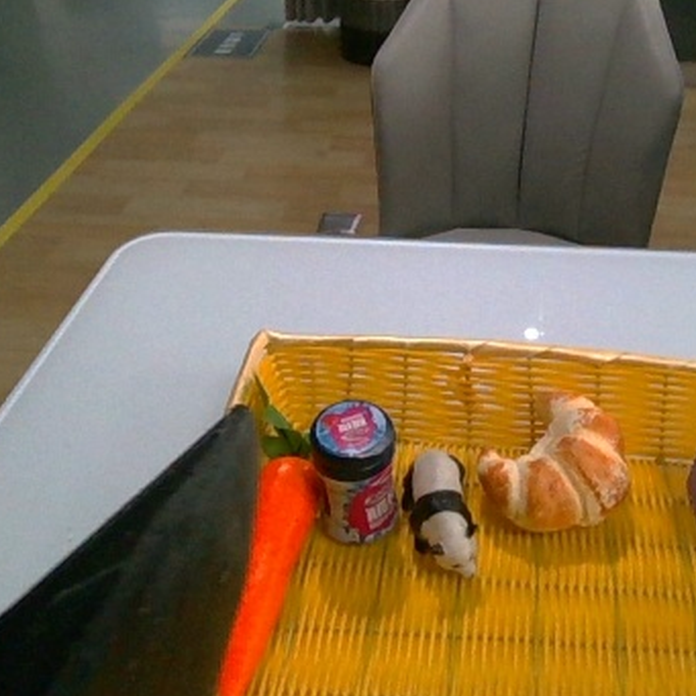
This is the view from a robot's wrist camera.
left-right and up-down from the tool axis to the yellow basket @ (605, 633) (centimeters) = 9 right, 32 down
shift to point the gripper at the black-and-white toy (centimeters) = 0 left, 28 down
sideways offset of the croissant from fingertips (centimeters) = 8 right
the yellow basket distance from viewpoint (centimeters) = 44
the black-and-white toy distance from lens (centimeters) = 46
